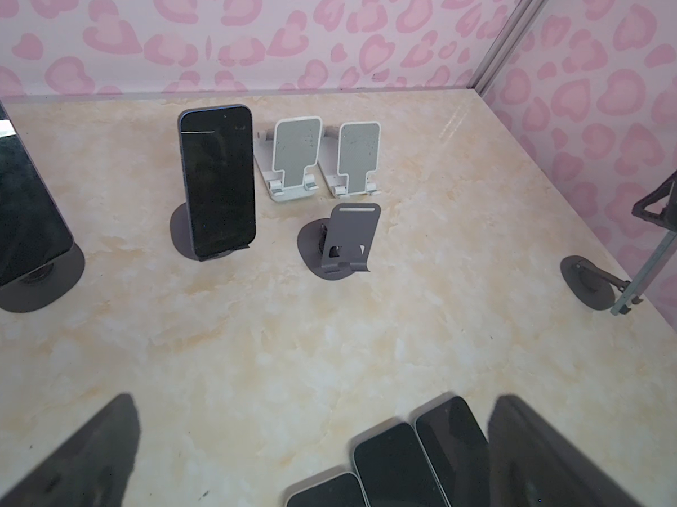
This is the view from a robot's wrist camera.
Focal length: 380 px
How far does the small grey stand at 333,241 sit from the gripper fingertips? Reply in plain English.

330 mm from the fingertips.

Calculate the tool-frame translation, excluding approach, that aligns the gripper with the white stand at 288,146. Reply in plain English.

Shift 26 mm left and 68 mm down.

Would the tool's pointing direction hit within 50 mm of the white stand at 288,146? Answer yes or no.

No

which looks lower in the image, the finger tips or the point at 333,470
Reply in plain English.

In the image, the point at 333,470 appears lower than the finger tips.

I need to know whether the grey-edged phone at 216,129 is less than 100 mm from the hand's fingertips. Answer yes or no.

No

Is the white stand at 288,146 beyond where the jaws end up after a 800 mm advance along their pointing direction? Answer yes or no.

No

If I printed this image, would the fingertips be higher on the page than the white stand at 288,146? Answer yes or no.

No.

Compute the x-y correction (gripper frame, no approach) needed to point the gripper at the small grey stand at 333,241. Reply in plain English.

Go 27 mm right and 140 mm down.

